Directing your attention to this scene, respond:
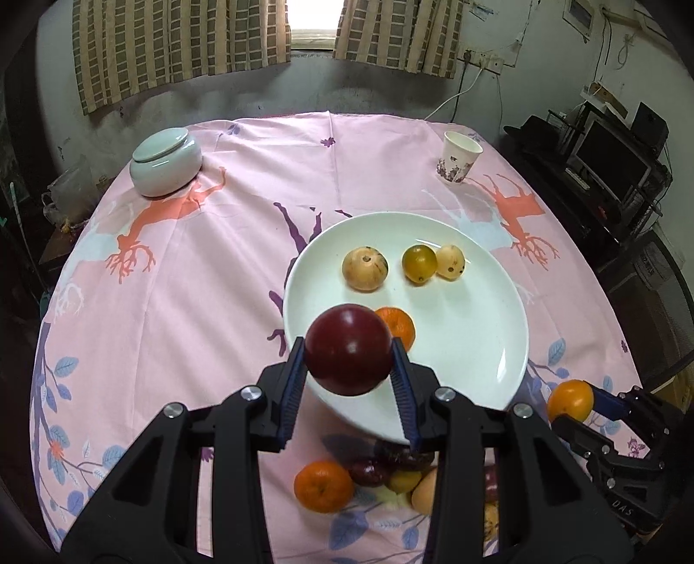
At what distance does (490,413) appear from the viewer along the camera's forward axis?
7.1cm

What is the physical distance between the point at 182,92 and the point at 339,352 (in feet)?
3.878

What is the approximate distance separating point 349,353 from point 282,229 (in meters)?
0.265

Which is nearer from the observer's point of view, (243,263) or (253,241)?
(243,263)

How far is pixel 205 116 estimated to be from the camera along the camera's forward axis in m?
0.843

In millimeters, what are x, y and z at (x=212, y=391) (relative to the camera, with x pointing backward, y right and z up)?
(-206, -123, -107)

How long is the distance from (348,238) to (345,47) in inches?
32.16

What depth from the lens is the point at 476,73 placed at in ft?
2.734

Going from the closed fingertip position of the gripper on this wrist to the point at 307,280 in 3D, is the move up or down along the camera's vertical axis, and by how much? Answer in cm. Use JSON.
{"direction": "up", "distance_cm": 2.9}

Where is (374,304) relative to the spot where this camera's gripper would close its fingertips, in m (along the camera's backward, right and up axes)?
(-0.144, 0.029, 0.005)

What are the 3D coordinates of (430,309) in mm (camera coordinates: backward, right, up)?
(-277, 90, -37)

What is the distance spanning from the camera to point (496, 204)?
408 mm

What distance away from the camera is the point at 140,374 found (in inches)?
7.80

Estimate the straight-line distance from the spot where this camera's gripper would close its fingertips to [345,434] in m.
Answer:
0.125

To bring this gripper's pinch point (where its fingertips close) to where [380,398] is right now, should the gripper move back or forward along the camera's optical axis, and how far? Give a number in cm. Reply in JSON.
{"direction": "forward", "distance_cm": 8.6}

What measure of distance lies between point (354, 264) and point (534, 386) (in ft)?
0.822

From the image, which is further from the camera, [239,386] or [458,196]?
[458,196]

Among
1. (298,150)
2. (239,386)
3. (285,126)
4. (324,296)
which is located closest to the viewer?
(239,386)

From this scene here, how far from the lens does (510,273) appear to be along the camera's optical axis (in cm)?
32.2

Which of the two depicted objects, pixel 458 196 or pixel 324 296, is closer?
pixel 324 296

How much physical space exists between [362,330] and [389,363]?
0.020 metres

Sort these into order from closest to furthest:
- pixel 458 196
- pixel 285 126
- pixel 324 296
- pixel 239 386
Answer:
pixel 239 386
pixel 324 296
pixel 458 196
pixel 285 126

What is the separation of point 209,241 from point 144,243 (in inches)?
4.54

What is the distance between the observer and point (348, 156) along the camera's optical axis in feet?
1.479

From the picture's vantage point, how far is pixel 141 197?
1.174ft

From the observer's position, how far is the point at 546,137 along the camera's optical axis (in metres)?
0.845

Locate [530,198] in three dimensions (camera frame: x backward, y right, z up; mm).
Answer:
(-429, 370, 155)
